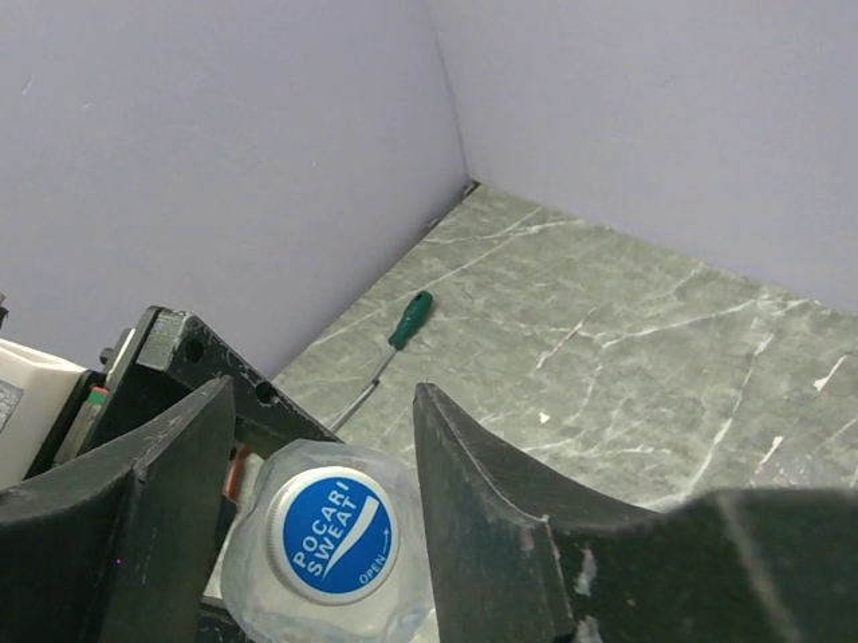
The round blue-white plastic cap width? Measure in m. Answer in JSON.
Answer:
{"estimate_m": 0.031}
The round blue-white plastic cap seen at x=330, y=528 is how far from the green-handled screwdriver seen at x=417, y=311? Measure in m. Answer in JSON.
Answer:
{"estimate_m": 0.638}
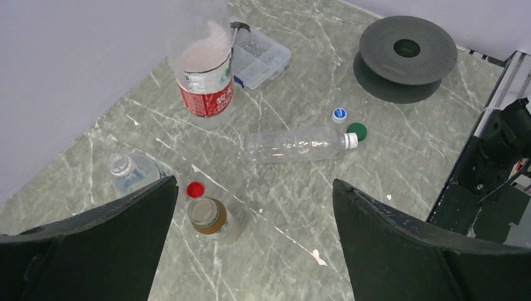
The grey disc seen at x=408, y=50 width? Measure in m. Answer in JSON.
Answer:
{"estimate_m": 0.201}
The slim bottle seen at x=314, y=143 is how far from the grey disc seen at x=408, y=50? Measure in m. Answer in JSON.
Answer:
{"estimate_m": 0.302}
